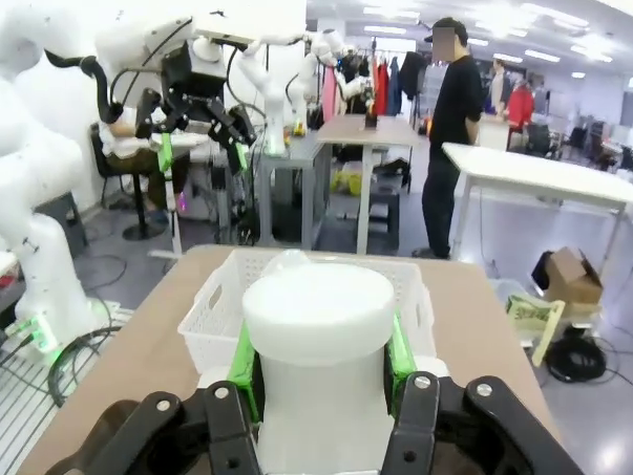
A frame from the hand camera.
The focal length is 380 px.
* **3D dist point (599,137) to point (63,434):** 7.10 meters
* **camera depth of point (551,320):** 1.44 meters
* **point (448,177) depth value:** 2.05 meters
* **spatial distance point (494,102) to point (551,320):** 5.00 meters
